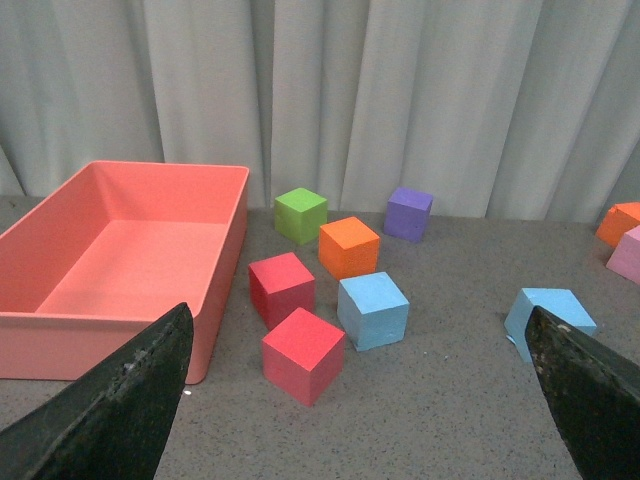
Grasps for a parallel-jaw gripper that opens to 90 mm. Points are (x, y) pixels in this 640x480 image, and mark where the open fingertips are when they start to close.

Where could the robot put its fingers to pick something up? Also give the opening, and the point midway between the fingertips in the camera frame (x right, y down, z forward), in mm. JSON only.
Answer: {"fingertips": [[259, 357], [347, 358]], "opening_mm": 90, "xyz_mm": [-16, 114, 405]}

